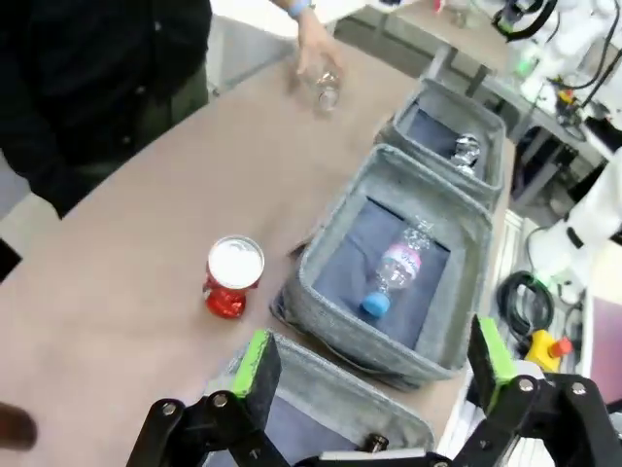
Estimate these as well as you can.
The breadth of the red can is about 1.9in.
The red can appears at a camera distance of 12.7in.
